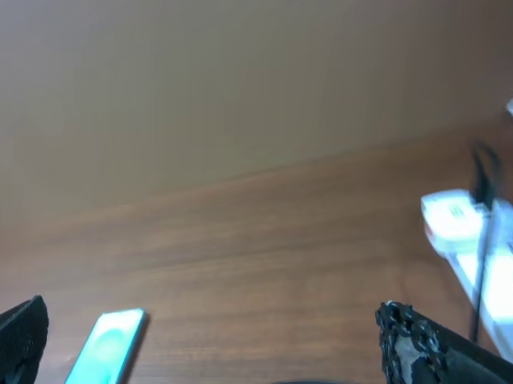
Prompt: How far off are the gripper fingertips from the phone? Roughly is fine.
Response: About 339 millimetres

